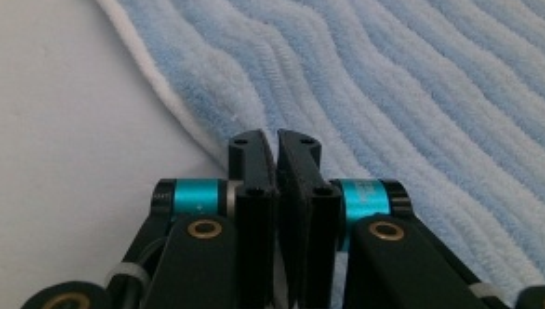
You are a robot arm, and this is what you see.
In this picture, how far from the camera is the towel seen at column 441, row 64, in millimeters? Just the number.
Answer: 156
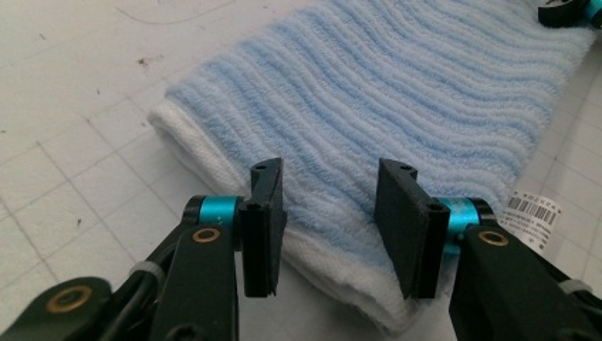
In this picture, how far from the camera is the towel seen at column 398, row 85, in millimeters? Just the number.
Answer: 148
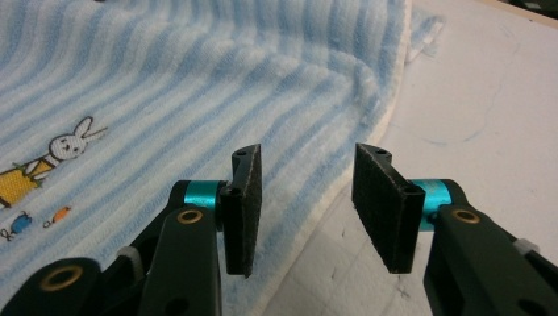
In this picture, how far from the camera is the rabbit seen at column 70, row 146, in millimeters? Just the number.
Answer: 150
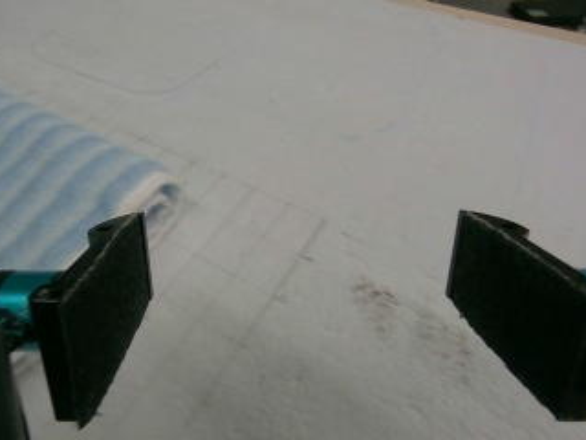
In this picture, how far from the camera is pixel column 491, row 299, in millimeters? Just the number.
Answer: 91
